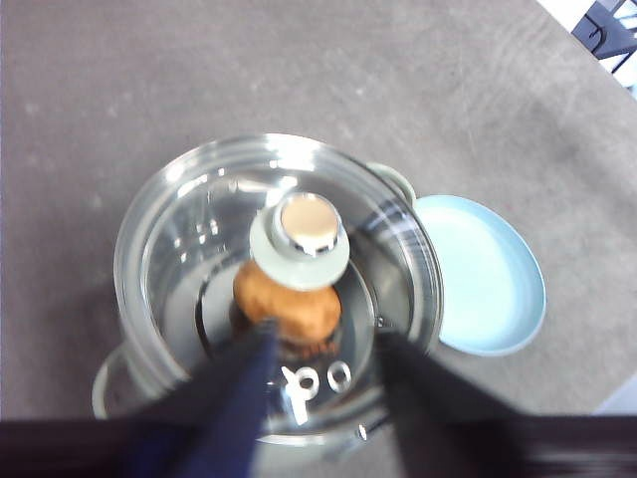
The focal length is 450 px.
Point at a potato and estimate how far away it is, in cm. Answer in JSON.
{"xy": [290, 307], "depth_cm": 33.8}
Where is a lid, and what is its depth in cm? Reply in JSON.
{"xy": [198, 230], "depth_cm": 36.9}
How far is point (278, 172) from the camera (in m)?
0.39
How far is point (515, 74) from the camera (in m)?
0.80
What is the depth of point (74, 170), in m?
0.48
